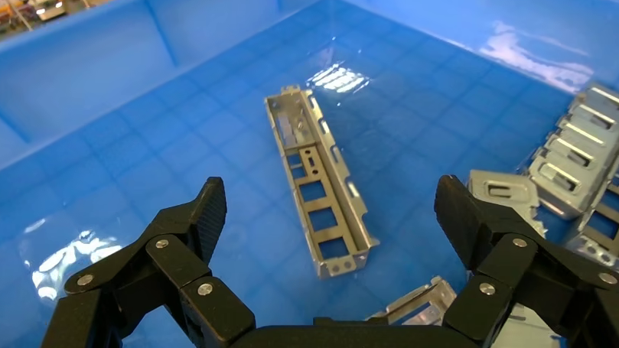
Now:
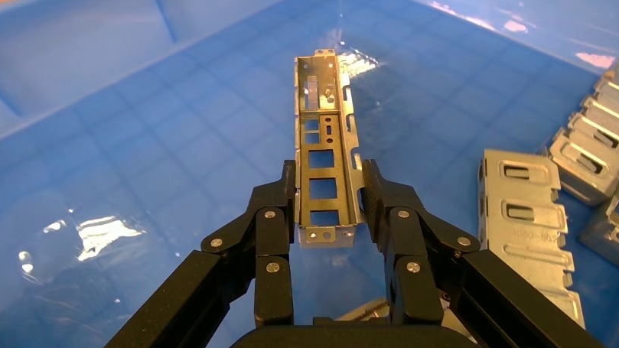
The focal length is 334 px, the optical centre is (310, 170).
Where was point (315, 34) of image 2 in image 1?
[309, 57]
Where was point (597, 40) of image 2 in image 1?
[570, 64]
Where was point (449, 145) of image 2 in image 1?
[438, 165]
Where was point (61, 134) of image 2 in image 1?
[68, 159]
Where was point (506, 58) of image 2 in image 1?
[488, 80]
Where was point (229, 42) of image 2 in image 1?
[227, 65]
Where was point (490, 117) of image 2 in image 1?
[474, 137]
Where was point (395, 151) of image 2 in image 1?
[388, 171]
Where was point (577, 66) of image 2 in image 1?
[553, 86]
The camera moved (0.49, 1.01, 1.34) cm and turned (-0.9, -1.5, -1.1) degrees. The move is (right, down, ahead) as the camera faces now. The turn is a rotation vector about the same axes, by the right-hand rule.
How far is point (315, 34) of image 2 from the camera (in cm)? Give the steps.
In image 1: (309, 57)
Lens distortion: small
Corrected for the turn = (309, 57) rotated by (0.9, 1.5, 1.1) degrees = (320, 51)
Shift in y = 51 − 34 = 17 px
Pixels from centre = 51 − 170 = -119 px
Depth = (focal length × move down − pixels from centre × move ahead) / shift = (334 × 1.01 − (-119) × 1.34) / 17 = (337.34 − (-159.46)) / 17 = 496.8 / 17 = 29.2 cm
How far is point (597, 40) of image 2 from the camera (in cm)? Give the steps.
In image 1: (570, 64)
Lens distortion: small
Corrected for the turn = (570, 64) rotated by (0.9, 1.5, 1.1) degrees = (588, 61)
Shift in y = 61 − 40 = 21 px
Pixels from centre = 61 − 170 = -109 px
Depth = (focal length × move down − pixels from centre × move ahead) / shift = (334 × 1.01 − (-109) × 1.34) / 21 = (337.34 − (-146.06)) / 21 = 483.4 / 21 = 23.0 cm
